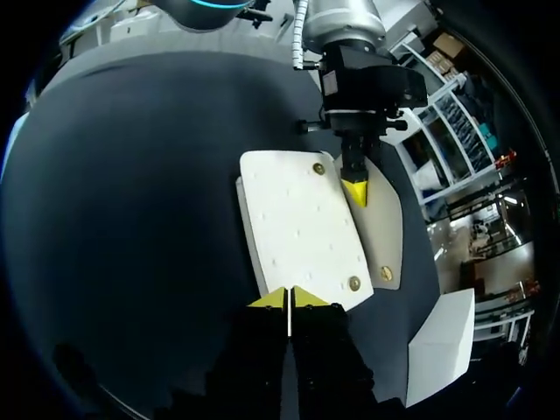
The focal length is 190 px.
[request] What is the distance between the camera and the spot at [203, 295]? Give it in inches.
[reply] I'd say 6.9 inches.
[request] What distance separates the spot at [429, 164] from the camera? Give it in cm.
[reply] The camera is 185.9 centimetres from the spot at [429, 164].
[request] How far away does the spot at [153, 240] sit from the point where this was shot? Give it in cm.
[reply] The camera is 16.6 centimetres from the spot at [153, 240].
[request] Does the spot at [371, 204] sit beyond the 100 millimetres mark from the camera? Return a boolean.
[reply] True
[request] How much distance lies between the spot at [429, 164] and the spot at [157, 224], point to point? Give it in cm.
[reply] I'd say 269.4 centimetres.
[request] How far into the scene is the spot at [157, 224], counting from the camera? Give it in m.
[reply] Close to 0.174 metres.
